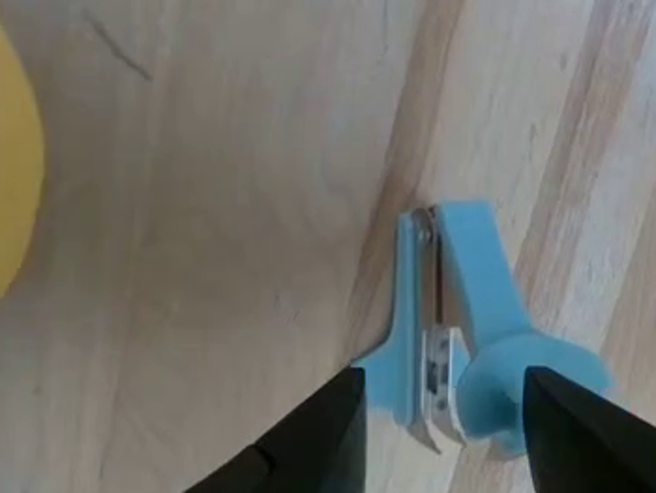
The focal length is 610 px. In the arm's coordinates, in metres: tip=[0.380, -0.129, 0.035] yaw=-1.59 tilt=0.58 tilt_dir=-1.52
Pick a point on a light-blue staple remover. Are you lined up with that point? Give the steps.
Light-blue staple remover: at (450, 321)
Spot straight below the gripper: (441, 387)
Error right in the picture ≈ 0.012 m
Error up in the picture ≈ 0.006 m
Picture right, in the arm's axes = (cos(yaw), sin(yaw)) = (cos(-1.59), sin(-1.59)) = (-0.019, -1.000)
Picture up, in the arm's axes = (-sin(yaw), cos(yaw)) = (1.000, -0.019)
Move = error right * picture right + error up * picture up = 0.012 * (-0.019, -1.000) + 0.006 * (1.000, -0.019) = (0.006, -0.012) m
Target = tip + move = (0.380, -0.129) + (0.006, -0.012) = (0.386, -0.141) m
Length of the move = sqrt(0.006^2 + (-0.012)^2) = 0.013 m
Lined up (within 0.02 m)? 0.013 < 0.02, so yes
